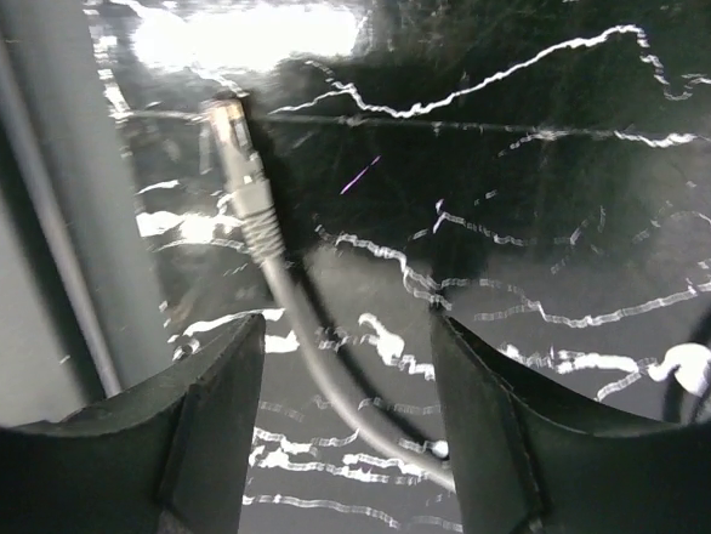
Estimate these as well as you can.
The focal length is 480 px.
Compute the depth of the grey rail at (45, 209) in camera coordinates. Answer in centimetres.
About 14.9 centimetres from the camera.
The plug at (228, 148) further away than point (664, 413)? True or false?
False
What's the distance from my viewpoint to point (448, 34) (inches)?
It's roughly 4.4 inches from the lens.
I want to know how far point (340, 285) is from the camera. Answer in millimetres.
The depth is 153 millimetres.
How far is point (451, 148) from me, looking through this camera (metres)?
Around 0.127 metres.
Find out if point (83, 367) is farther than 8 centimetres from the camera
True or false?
True
